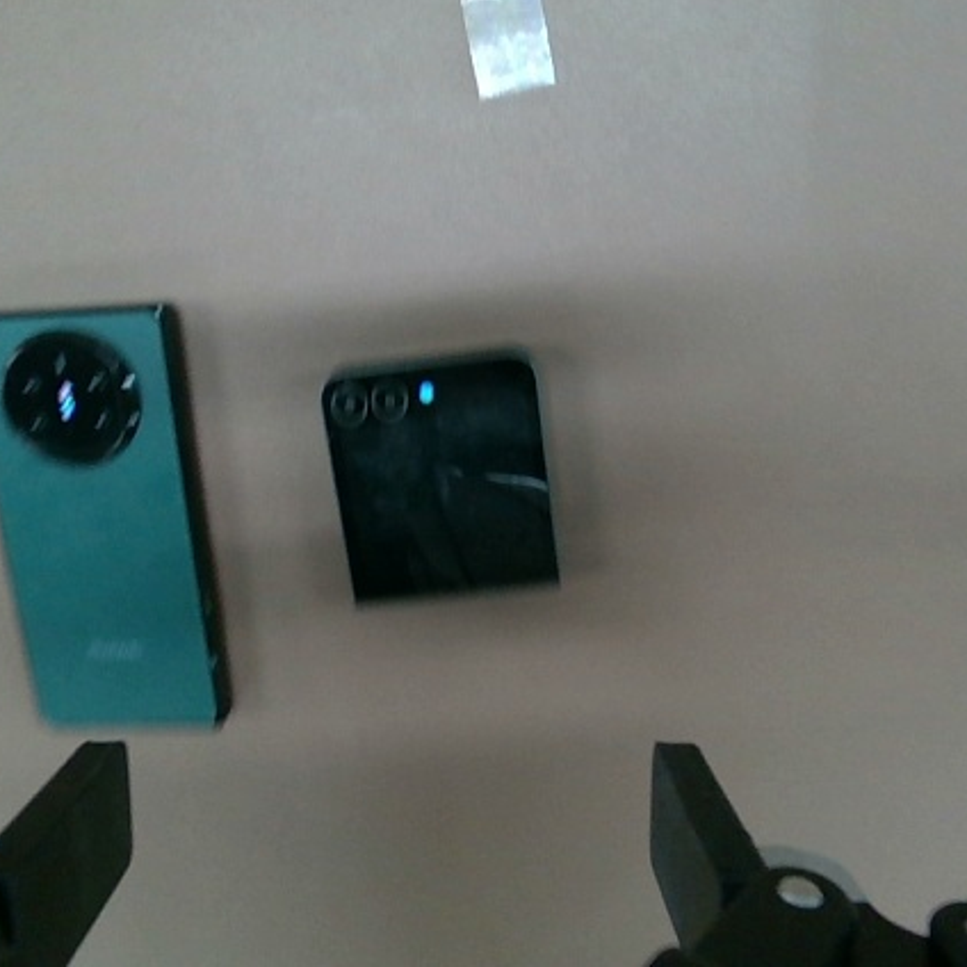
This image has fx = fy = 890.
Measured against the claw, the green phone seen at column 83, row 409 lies left.
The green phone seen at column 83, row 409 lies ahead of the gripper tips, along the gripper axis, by 0.134 m.
